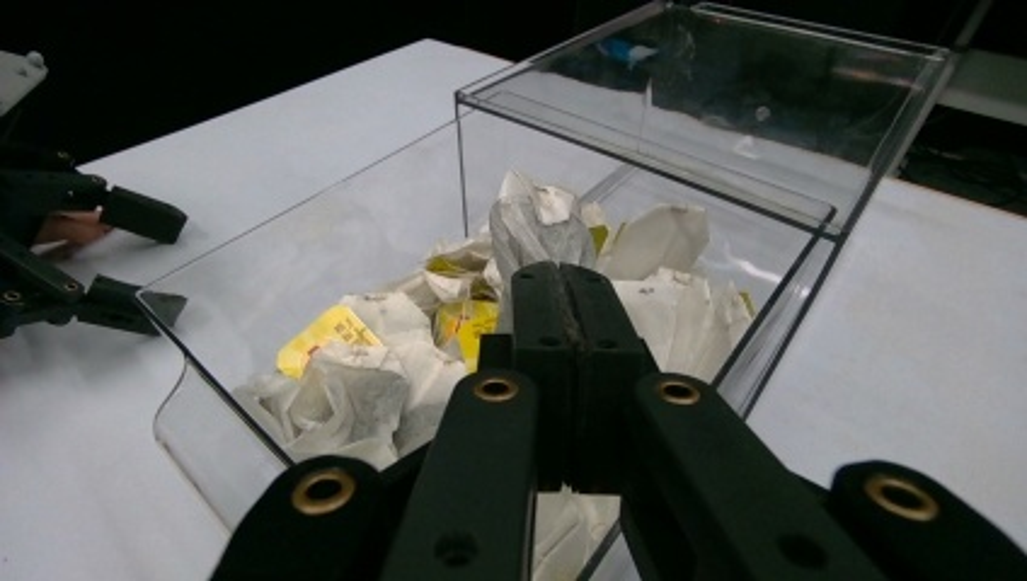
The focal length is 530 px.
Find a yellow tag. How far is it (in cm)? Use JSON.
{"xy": [337, 325], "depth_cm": 19.0}
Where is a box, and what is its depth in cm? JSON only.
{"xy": [739, 114], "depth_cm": 32.2}
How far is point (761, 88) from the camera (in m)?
0.30
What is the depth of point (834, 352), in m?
0.26
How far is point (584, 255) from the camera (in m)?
0.15
